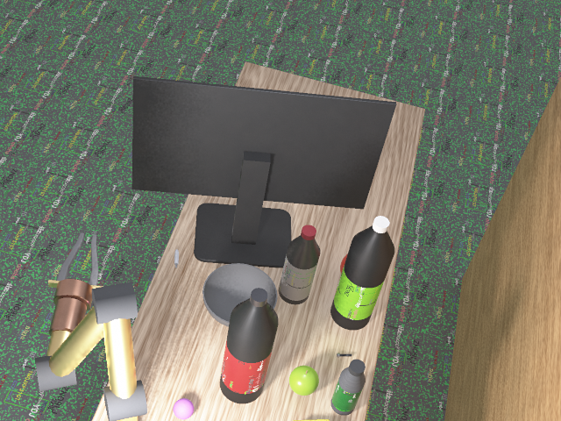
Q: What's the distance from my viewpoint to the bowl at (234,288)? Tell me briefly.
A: I'd say 1.91 m.
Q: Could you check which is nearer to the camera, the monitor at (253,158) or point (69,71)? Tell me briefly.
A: The monitor at (253,158) is closest.
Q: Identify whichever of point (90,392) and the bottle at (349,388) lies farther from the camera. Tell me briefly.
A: Point (90,392) is deeper.
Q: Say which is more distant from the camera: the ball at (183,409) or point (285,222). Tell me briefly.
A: That's point (285,222).
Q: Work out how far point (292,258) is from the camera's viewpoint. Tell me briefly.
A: Its depth is about 1.80 m.
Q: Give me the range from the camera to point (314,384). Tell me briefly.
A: About 1.74 m from the camera.
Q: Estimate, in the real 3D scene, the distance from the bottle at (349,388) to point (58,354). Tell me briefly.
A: Somewhere around 0.54 m.
